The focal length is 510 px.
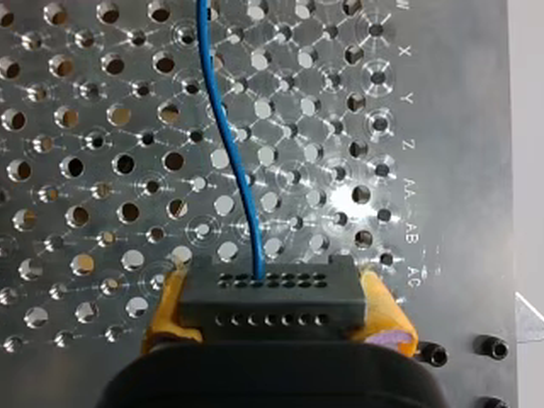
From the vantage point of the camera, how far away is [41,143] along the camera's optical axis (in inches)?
8.04

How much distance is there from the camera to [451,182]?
23.3 cm

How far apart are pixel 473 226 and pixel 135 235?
0.151m

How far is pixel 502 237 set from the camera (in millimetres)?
238

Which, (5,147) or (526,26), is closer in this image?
(5,147)

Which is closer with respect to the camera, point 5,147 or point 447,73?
point 5,147

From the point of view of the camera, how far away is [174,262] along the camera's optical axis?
0.705 ft

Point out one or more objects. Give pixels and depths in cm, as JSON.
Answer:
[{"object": "counter", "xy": [29, 170], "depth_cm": 20.4}]

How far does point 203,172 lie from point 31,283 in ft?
0.271

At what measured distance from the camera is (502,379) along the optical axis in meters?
0.241

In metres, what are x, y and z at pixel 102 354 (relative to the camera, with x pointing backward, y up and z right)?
(-0.212, -0.063, -0.071)

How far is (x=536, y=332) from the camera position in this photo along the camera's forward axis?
261 mm

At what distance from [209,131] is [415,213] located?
98 millimetres

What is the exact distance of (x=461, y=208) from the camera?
23.4cm

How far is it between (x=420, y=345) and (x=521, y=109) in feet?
0.395

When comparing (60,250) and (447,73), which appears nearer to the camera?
(60,250)

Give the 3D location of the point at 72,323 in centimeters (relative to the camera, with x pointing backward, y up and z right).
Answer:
(-21.0, -5.0, -8.3)

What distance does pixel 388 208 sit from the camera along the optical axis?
0.229 metres
